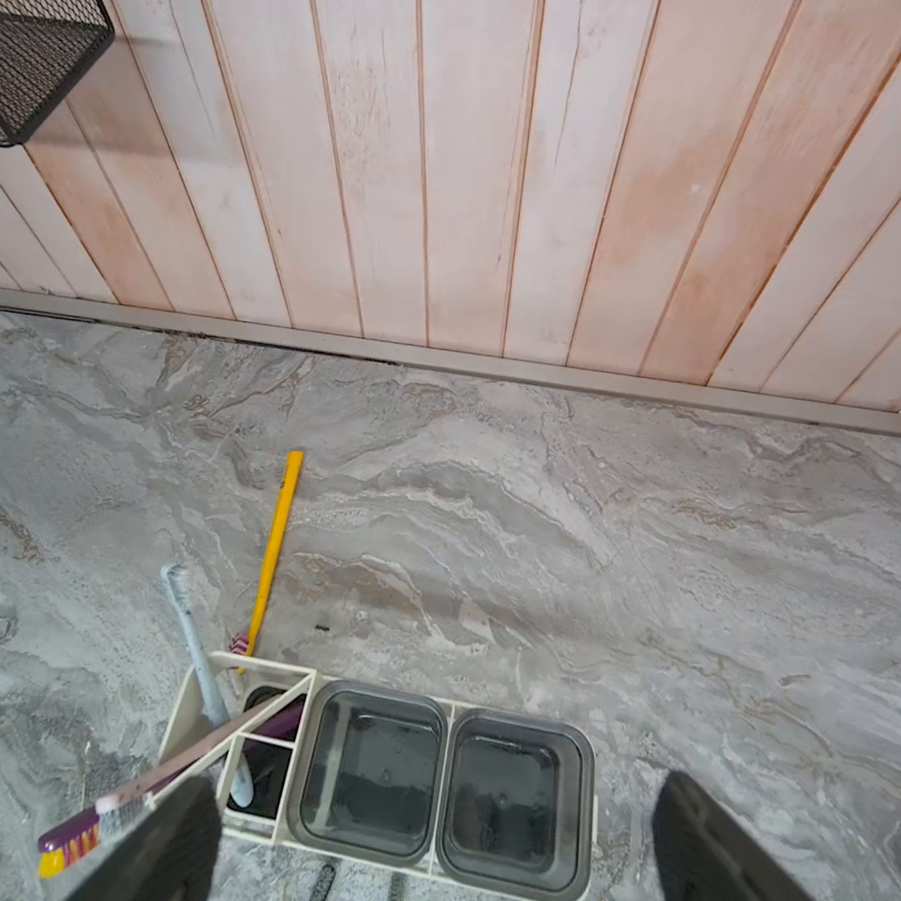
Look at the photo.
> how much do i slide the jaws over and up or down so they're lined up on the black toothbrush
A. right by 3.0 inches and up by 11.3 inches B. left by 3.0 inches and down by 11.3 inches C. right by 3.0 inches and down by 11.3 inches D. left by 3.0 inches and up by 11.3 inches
B. left by 3.0 inches and down by 11.3 inches
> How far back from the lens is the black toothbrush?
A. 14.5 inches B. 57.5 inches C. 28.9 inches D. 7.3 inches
A. 14.5 inches
